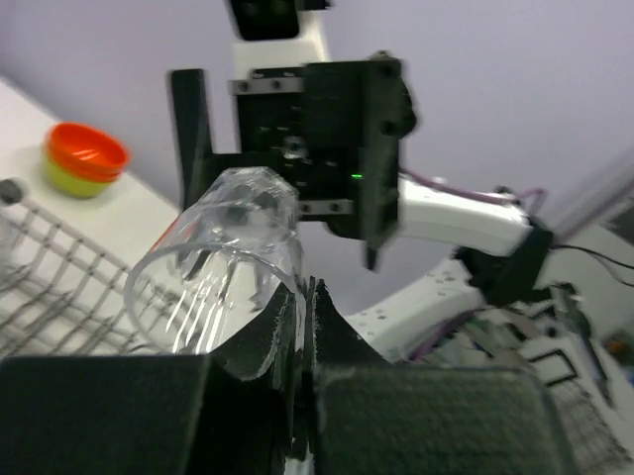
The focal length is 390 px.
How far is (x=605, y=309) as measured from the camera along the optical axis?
2.24 metres

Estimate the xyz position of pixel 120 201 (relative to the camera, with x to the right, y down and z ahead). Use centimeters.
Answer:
(-35.7, -6.9, 67.5)

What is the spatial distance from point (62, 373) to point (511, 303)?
0.53m

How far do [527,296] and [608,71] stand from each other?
45.9 centimetres

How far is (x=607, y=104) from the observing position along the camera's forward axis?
674mm

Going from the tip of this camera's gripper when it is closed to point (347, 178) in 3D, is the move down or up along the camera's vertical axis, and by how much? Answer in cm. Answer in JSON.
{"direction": "up", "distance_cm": 6.5}

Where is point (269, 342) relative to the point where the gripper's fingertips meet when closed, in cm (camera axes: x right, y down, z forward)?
(-0.4, -0.1, -6.1)

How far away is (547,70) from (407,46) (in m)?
0.25

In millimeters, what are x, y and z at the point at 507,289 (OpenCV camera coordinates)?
(228, 60, 474)

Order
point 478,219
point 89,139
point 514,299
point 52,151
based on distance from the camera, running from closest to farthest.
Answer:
point 478,219, point 514,299, point 52,151, point 89,139

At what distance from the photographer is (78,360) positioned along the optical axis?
3.5 centimetres

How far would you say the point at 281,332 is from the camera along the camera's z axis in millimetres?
94

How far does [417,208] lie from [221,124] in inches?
19.14

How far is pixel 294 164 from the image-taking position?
0.838 ft

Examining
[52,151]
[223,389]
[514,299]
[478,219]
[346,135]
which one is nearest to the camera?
[223,389]

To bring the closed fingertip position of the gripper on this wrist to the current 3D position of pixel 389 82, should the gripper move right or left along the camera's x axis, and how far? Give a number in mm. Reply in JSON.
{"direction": "right", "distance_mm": 45}

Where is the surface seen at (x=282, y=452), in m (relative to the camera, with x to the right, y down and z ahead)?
(-0.010, 0.051, 0.092)

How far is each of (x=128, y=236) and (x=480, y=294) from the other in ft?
1.79

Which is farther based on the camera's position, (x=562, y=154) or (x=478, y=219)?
(x=562, y=154)

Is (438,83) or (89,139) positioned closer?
(89,139)

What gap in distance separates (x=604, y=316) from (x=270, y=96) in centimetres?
268.1

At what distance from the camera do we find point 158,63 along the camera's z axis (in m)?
0.71

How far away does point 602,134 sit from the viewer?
69.5 centimetres

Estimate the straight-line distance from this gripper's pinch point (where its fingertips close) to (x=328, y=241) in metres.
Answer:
0.68

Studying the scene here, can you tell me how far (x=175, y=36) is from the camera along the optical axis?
68.3cm

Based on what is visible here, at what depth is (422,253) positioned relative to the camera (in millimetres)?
813

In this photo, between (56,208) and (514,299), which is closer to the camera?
(514,299)
